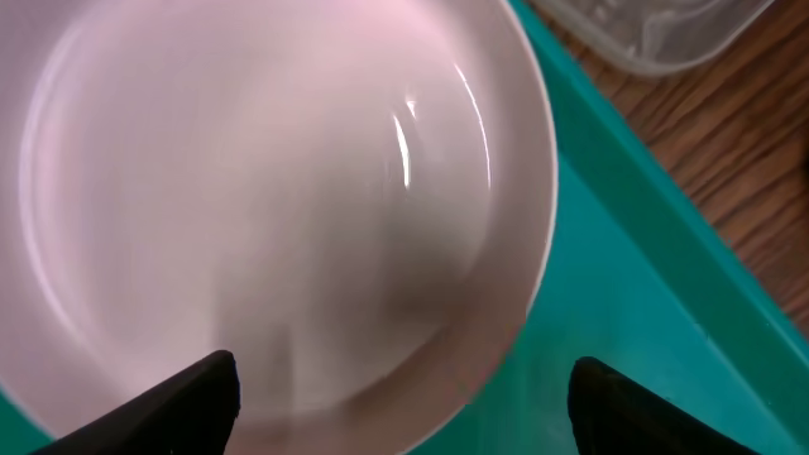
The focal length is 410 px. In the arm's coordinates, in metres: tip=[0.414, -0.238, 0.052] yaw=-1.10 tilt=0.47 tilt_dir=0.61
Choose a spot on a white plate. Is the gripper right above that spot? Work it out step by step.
White plate: pixel (279, 158)
Spot straight below the gripper: (412, 326)
Offset right in the picture ≈ -0.047 m
Offset up in the picture ≈ 0.059 m
Picture right, in the arm's axes = (cos(yaw), sin(yaw)) = (cos(-1.10), sin(-1.10)) = (0.454, -0.891)
Picture up, in the arm's axes = (-sin(yaw), cos(yaw)) = (0.891, 0.454)
Move = offset right * picture right + offset up * picture up = -0.047 * (0.454, -0.891) + 0.059 * (0.891, 0.454) = (0.031, 0.069) m
Target = tip + move = (0.414, -0.238) + (0.031, 0.069) = (0.445, -0.169) m
Length of the move = sqrt(0.031^2 + 0.069^2) = 0.076 m
Lined up (within 0.02 m)? 0.076 >= 0.02, so no
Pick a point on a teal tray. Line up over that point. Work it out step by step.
Teal tray: pixel (652, 303)
Spot straight below the gripper: (412, 326)
Offset right in the picture ≈ 0.084 m
Offset up in the picture ≈ 0.009 m
Picture right, in the arm's axes = (cos(yaw), sin(yaw)) = (cos(-1.10), sin(-1.10)) = (0.454, -0.891)
Picture up, in the arm's axes = (-sin(yaw), cos(yaw)) = (0.891, 0.454)
Move = offset right * picture right + offset up * picture up = 0.084 * (0.454, -0.891) + 0.009 * (0.891, 0.454) = (0.046, -0.071) m
Target = tip + move = (0.414, -0.238) + (0.046, -0.071) = (0.460, -0.309) m
Length of the move = sqrt(0.046^2 + (-0.071)^2) = 0.085 m
Lined up already (within 0.02 m)? 0.085 >= 0.02, so no
